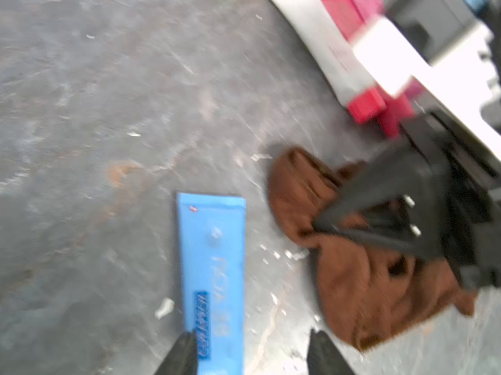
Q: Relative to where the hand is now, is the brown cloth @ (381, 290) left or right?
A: Right.
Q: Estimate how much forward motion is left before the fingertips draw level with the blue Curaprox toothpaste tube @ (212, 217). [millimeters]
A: Around 97 mm.
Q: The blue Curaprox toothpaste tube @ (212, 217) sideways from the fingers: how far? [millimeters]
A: 26 mm to the left.
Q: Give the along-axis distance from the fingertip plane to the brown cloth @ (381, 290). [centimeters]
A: Around 8.5 cm.
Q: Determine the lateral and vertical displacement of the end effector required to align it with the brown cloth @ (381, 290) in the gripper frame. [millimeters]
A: 89 mm to the right, 68 mm down.
